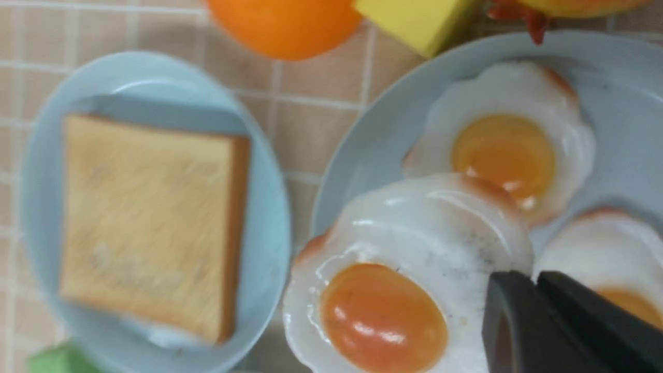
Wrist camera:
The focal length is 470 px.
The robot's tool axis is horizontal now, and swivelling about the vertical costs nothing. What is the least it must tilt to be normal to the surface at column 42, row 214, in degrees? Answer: 54
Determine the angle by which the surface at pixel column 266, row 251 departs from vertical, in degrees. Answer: 87
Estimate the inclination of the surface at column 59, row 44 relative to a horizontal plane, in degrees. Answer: 0
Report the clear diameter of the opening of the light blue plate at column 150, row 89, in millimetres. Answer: 174
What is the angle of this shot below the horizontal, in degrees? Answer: 66
